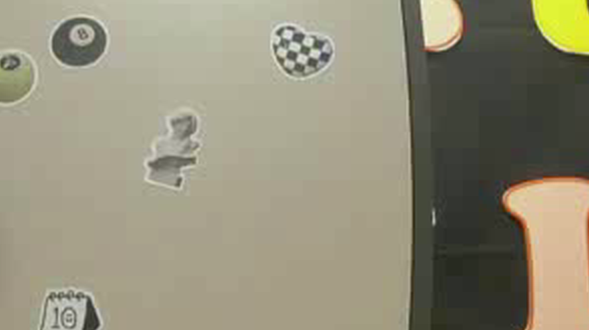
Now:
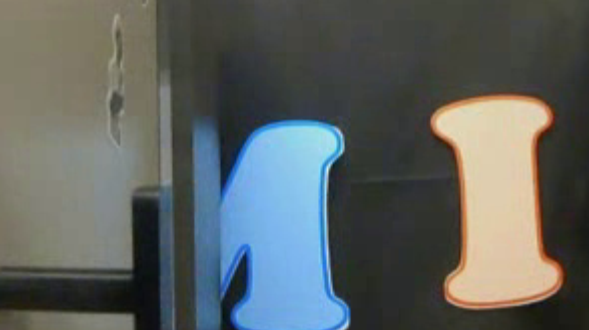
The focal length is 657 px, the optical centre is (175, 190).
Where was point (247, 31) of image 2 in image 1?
hidden
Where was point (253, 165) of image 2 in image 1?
hidden
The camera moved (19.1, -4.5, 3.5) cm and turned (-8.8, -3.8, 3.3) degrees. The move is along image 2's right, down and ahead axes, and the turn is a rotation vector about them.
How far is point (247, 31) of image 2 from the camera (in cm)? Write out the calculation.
Same point in image 1: hidden, so can't triangulate
Estimated depth ≈ 81.3 cm
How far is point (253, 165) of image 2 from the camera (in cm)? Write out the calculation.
Same point in image 1: hidden, so can't triangulate
Estimated depth ≈ 79.4 cm
